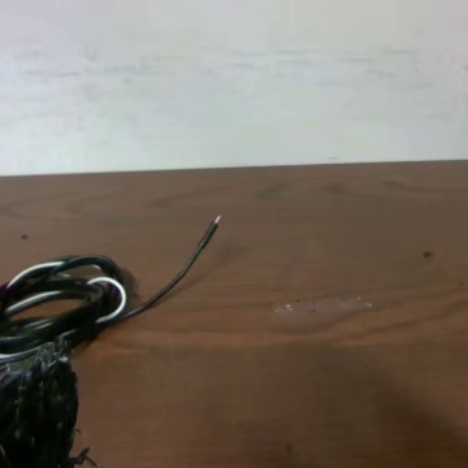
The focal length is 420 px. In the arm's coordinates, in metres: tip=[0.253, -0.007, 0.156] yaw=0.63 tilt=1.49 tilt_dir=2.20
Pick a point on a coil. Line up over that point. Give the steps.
Coil: pixel (35, 306)
Where the gripper would land: below the picture
Gap right in the picture ≈ -0.215 m
Gap up in the picture ≈ 0.218 m
Picture right, in the arm's axes = (cos(yaw), sin(yaw)) = (cos(0.63), sin(0.63)) = (0.808, 0.589)
Picture up, in the arm's axes = (-sin(yaw), cos(yaw)) = (-0.589, 0.808)
Move = gap right × picture right + gap up × picture up = -0.215 × (0.808, 0.589) + 0.218 × (-0.589, 0.808) = (-0.302, 0.050) m
Target = tip + move = (0.253, -0.007) + (-0.302, 0.050) = (-0.049, 0.043) m
Length of the move = √((-0.302)² + 0.050²) = 0.306 m
Lined up already (within 0.02 m)? 0.306 ≥ 0.02, so no
